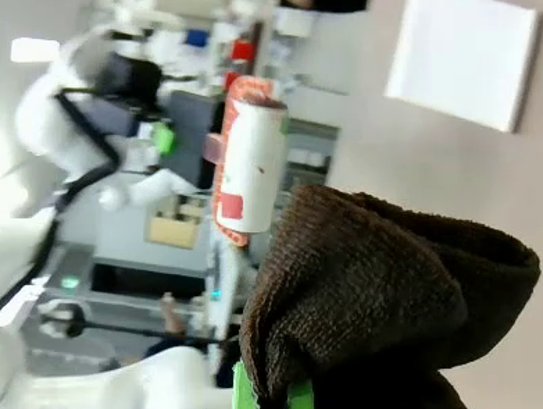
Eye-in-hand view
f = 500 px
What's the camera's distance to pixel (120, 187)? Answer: Pixel (120, 187) sits about 212.0 centimetres away.
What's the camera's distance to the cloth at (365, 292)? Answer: The cloth at (365, 292) sits about 12.1 centimetres away.
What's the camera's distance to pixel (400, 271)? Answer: Pixel (400, 271) sits about 12.0 centimetres away.
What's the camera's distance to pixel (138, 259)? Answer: Pixel (138, 259) sits about 557.6 centimetres away.
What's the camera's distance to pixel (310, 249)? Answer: Pixel (310, 249) sits about 12.4 centimetres away.
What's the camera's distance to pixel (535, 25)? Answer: Pixel (535, 25) sits about 35.6 centimetres away.
